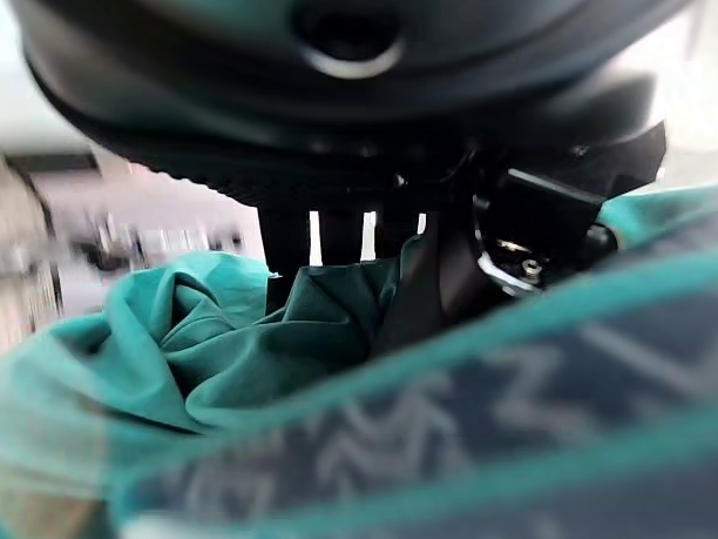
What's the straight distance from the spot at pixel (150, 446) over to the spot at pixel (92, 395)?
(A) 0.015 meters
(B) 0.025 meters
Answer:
(B) 0.025 meters
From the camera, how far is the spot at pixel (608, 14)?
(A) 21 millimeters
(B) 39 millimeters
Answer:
(B) 39 millimeters
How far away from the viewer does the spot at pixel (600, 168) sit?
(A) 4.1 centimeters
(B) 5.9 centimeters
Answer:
(B) 5.9 centimeters
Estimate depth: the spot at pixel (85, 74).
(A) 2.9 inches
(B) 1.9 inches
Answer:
(B) 1.9 inches
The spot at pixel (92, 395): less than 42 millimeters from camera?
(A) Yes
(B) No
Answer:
(B) No
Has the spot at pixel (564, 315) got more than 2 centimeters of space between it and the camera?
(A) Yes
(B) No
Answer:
(A) Yes
